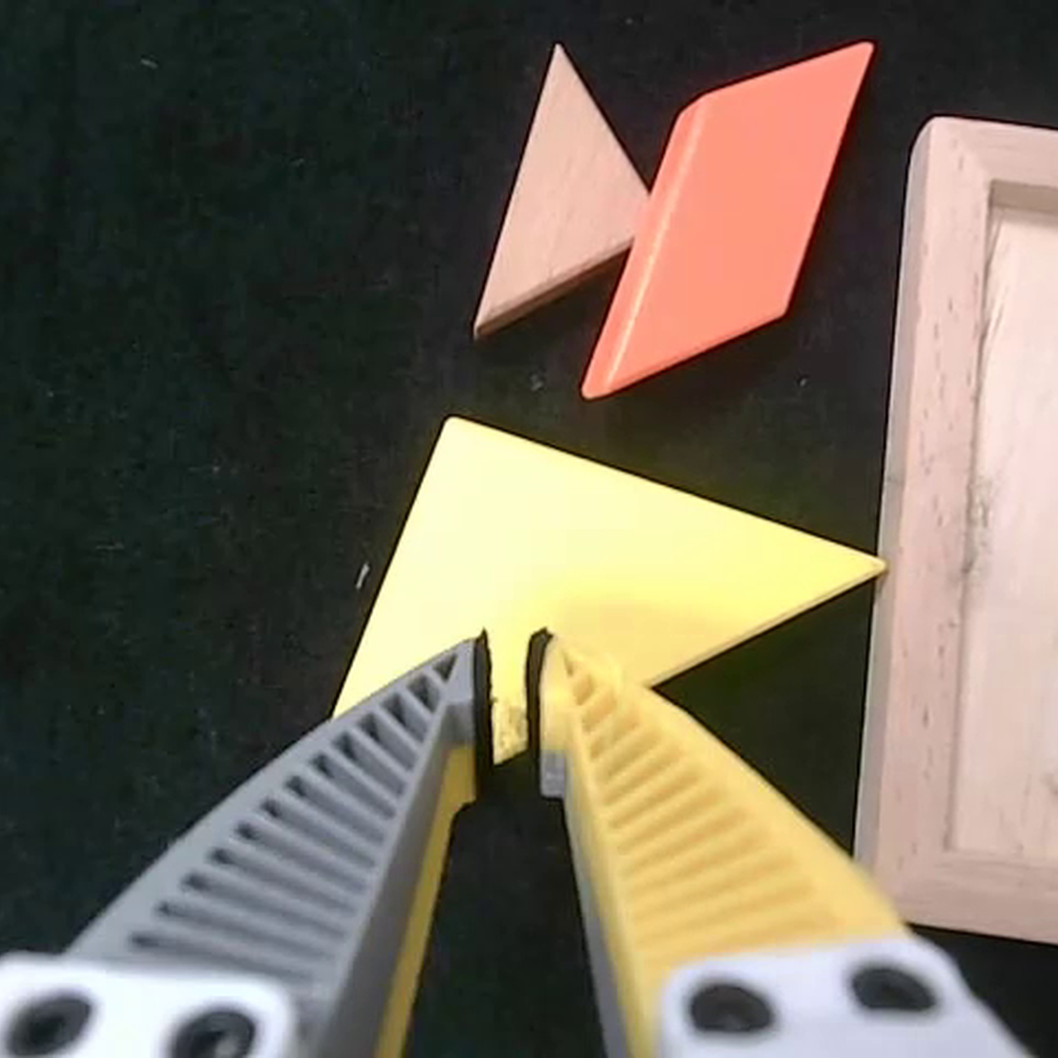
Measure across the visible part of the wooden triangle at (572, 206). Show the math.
True size ≈ 2.1 cm
Opposite edges: (514, 189), (641, 226)
Size in pixels = √((641 − 514)² + (226 − 189)²) = 132 px
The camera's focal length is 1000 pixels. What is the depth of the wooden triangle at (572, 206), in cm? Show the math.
Depth = focal length × true size / size in pixels = 1000 × 2.1 / 132 = 15.9 cm
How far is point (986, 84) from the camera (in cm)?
16.6
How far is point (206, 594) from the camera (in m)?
0.151
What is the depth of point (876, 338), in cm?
15.9
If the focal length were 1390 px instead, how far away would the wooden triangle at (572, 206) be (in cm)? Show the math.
Depth = focal length × true size / size in pixels = 1390 × 2.1 / 132 = 22.1 cm
